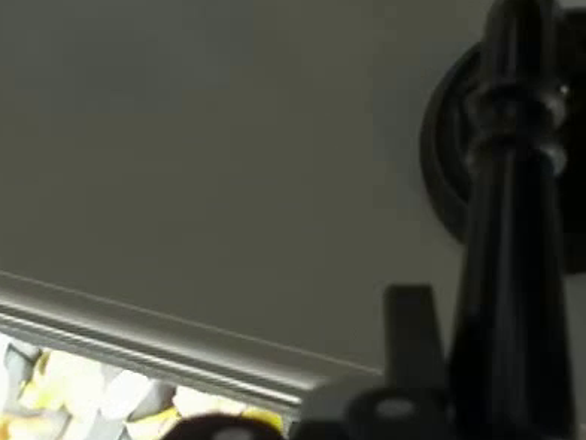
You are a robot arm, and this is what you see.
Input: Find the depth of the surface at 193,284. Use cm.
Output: 25.2cm
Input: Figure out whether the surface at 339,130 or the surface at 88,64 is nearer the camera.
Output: the surface at 339,130
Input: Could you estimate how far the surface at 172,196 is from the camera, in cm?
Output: 26.8cm
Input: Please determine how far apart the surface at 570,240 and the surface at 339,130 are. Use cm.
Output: 6.7cm
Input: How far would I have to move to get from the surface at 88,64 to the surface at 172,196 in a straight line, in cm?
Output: 5.5cm
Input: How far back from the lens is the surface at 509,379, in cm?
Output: 15.0cm
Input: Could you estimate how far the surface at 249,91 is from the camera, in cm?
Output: 27.7cm
